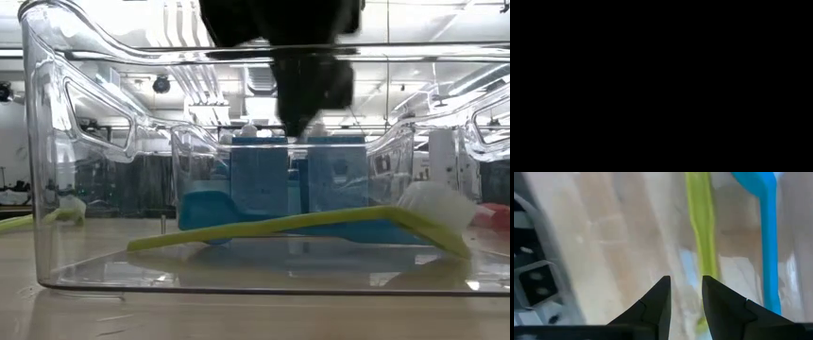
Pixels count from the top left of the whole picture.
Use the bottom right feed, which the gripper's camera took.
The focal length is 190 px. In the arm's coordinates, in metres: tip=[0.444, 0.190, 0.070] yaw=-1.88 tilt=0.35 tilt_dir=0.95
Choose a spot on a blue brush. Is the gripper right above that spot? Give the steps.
Blue brush: at (763, 214)
Going straight down, the gripper lands at: (710, 254)
Gap right in the picture ≈ 0.040 m
Gap up in the picture ≈ 0.038 m
Picture right, in the arm's axes = (cos(yaw), sin(yaw)) = (cos(-1.88), sin(-1.88)) = (-0.304, -0.953)
Picture up, in the arm's axes = (-sin(yaw), cos(yaw)) = (0.953, -0.304)
Move = gap right * picture right + gap up * picture up = 0.040 * (-0.304, -0.953) + 0.038 * (0.953, -0.304) = (0.024, -0.050) m
New position = tip + move = (0.444, 0.190) + (0.024, -0.050) = (0.468, 0.140) m
Distance to move = sqrt(0.024^2 + (-0.050)^2) = 0.055 m
Lined up (within 0.02 m)? 0.055 >= 0.02, so no
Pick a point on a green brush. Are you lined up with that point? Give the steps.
Green brush: at (700, 226)
Going straight down, the gripper lands at: (710, 254)
Gap right in the picture ≈ -0.010 m
Gap up in the picture ≈ 0.026 m
Picture right, in the arm's axes = (cos(yaw), sin(yaw)) = (cos(-1.88), sin(-1.88)) = (-0.304, -0.953)
Picture up, in the arm's axes = (-sin(yaw), cos(yaw)) = (0.953, -0.304)
Move = gap right * picture right + gap up * picture up = -0.010 * (-0.304, -0.953) + 0.026 * (0.953, -0.304) = (0.028, 0.002) m
New position = tip + move = (0.444, 0.190) + (0.028, 0.002) = (0.472, 0.192) m
Distance to move = sqrt(0.028^2 + 0.002^2) = 0.028 m
Lined up (within 0.02 m)? 0.028 >= 0.02, so no
